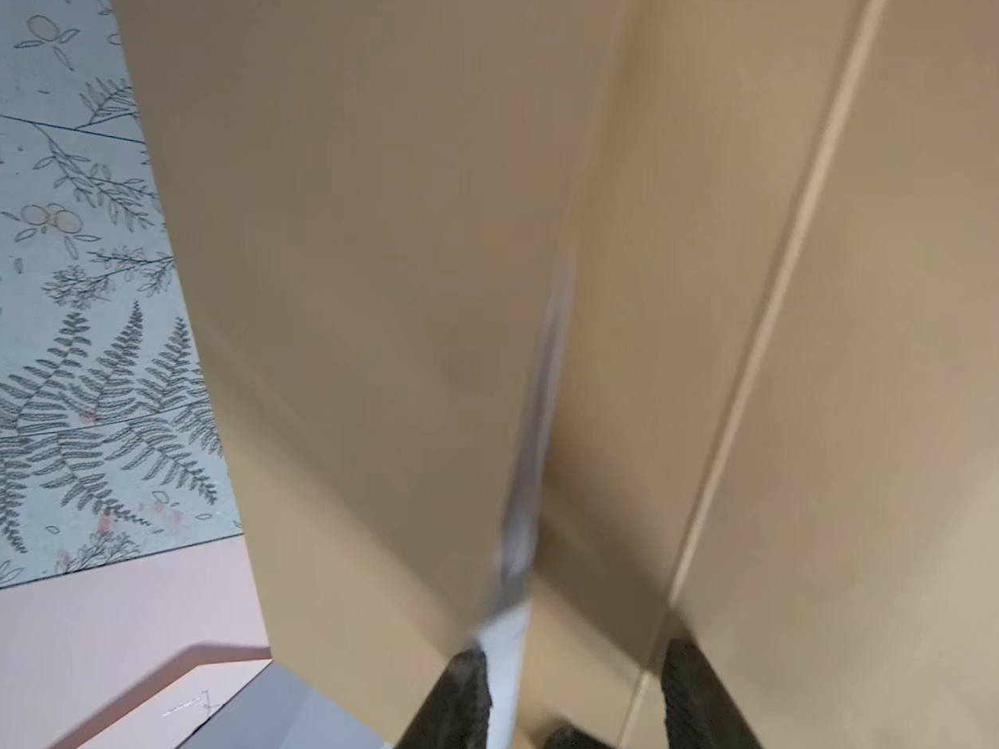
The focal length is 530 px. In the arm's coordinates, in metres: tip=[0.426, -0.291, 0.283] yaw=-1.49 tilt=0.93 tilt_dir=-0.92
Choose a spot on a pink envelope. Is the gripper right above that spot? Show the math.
Pink envelope: at (13, 699)
Going straight down, the gripper lands at: (509, 639)
Offset right in the image ≈ -0.060 m
Offset up in the image ≈ -0.086 m
Image right, in the arm's axes = (cos(yaw), sin(yaw)) = (cos(-1.49), sin(-1.49)) = (0.081, -0.997)
Image up, in the arm's axes = (-sin(yaw), cos(yaw)) = (0.997, 0.081)
Move = offset right · image right + offset up · image up = -0.060 · (0.081, -0.997) + (-0.086) · (0.997, 0.081) = (-0.091, 0.053) m
Target = tip + move = (0.426, -0.291) + (-0.091, 0.053) = (0.335, -0.238) m
Length of the move = √((-0.091)² + 0.053²) = 0.105 m
Lined up (within 0.02 m)? 0.105 ≥ 0.02, so no
